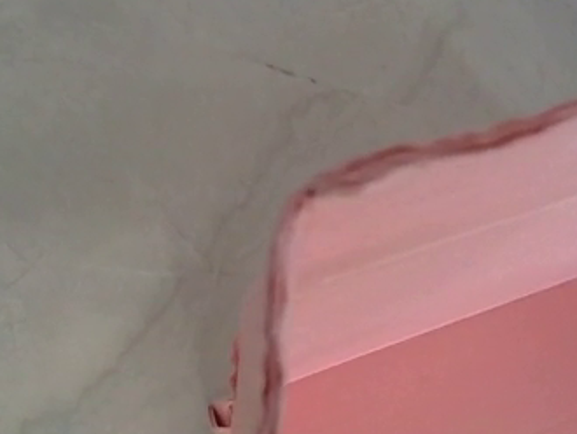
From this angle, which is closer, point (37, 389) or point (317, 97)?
point (37, 389)

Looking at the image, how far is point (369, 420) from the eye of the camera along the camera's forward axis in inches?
8.34

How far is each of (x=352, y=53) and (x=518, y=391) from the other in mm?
123

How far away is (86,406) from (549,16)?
0.205m

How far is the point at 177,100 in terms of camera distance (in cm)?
21.4

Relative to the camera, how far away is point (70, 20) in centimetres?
21.0

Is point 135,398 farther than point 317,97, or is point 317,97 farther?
point 317,97

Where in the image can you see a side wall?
(256, 377)

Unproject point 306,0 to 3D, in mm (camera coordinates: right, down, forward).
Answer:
(6, -72, 229)

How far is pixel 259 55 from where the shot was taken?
0.223m

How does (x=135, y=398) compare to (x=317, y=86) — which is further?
(x=317, y=86)

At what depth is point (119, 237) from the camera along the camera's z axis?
0.670 ft

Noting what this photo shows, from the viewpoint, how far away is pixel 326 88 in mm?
227

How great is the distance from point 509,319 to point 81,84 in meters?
0.156

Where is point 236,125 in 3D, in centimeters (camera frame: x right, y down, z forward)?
(-1.7, -2.9, 21.8)

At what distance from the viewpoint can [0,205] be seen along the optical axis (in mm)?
197

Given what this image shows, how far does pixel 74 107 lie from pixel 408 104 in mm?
109

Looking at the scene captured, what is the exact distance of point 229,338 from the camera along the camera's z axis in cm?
20.7
